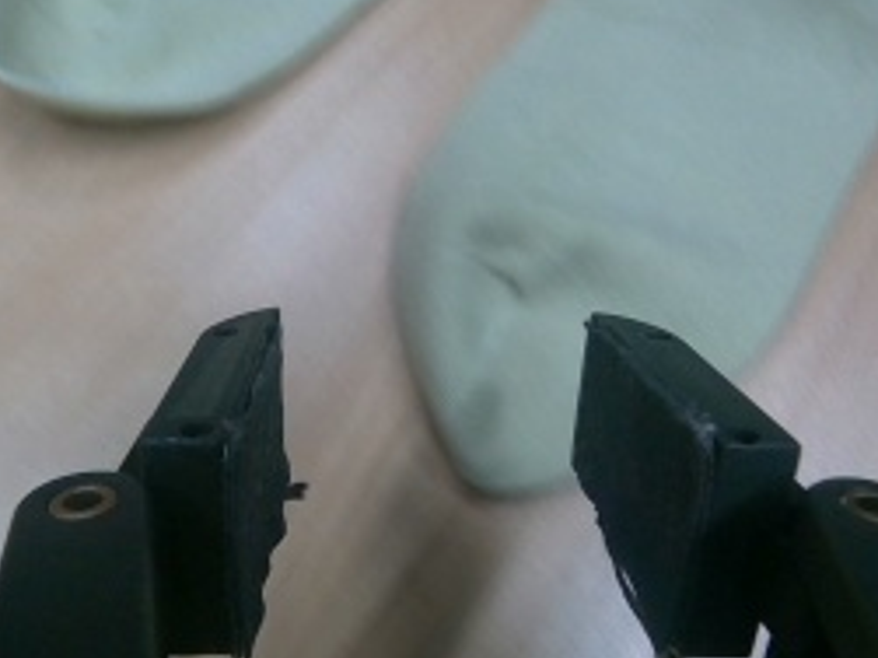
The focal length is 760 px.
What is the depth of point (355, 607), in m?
0.124
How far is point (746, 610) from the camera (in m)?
0.077
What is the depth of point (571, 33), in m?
0.173
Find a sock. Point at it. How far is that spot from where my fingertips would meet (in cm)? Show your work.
Where the fingertips would meet: pixel (428, 401), depth ≈ 11.4 cm
Sock: pixel (627, 190), depth ≈ 15.6 cm
Forward = object depth - fingertip depth = 15.6 - 11.4 = 4.2 cm
Right of the fingertips ≈ 4.5 cm
Down from the fingertips ≈ -4.0 cm
Distance = √(forward² + right² + down²) = √(4.2² + 4.5² + (-4.0)²) = 7.3 cm
